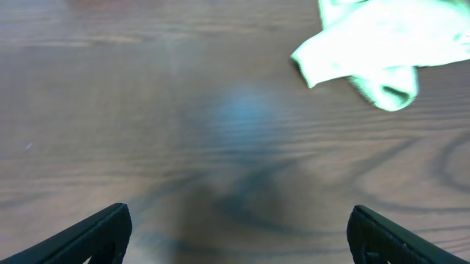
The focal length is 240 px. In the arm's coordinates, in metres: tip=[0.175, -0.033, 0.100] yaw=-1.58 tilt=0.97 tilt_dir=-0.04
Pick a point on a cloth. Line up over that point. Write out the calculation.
Cloth: pixel (384, 37)
Spot straight below the gripper: (227, 241)
Offset right in the image ≈ 0.193 m
Offset up in the image ≈ 0.238 m
Image right, in the arm's axes = (cos(yaw), sin(yaw)) = (cos(-1.58), sin(-1.58)) = (-0.009, -1.000)
Image up, in the arm's axes = (-sin(yaw), cos(yaw)) = (1.000, -0.009)
Move = offset right × image right + offset up × image up = 0.193 × (-0.009, -1.000) + 0.238 × (1.000, -0.009) = (0.236, -0.195) m
Goal = tip + move = (0.175, -0.033) + (0.236, -0.195) = (0.411, -0.228) m
Length of the move = √(0.236² + (-0.195)²) = 0.306 m
Lined up before the move (within 0.02 m)? 0.306 ≥ 0.02, so no
